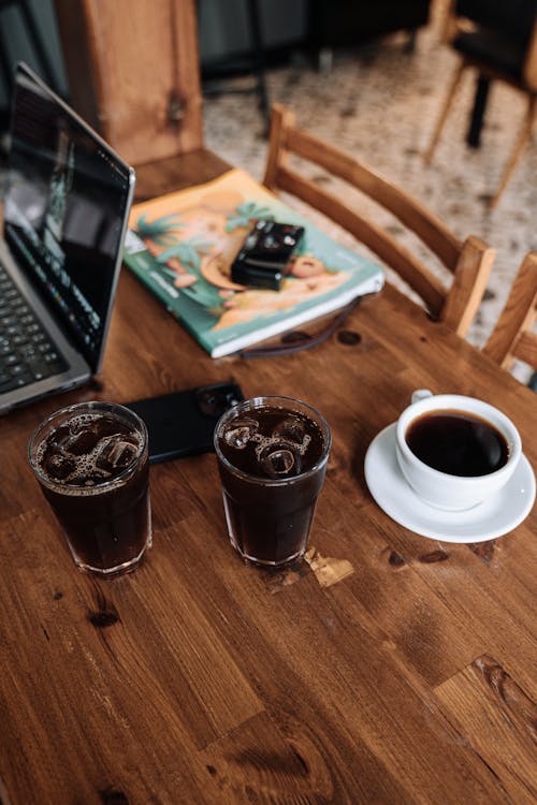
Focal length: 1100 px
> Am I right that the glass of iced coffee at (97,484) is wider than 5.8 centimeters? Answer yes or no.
yes
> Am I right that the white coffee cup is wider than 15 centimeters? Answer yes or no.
no
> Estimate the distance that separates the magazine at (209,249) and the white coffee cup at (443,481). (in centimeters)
39.5
